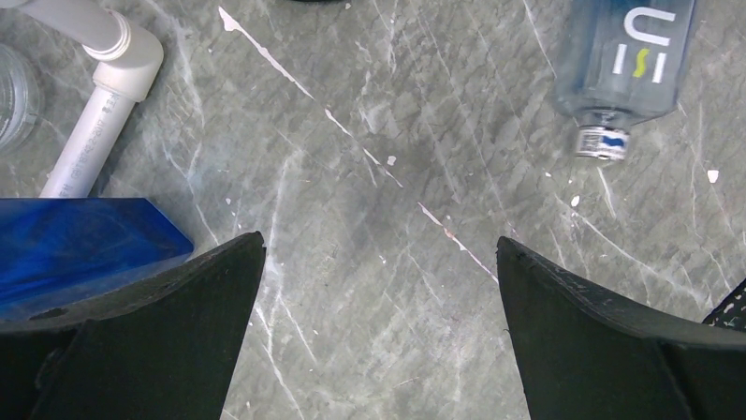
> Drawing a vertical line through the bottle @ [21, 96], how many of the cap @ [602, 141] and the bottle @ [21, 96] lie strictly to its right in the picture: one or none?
One
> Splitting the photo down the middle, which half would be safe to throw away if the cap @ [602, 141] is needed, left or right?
Left
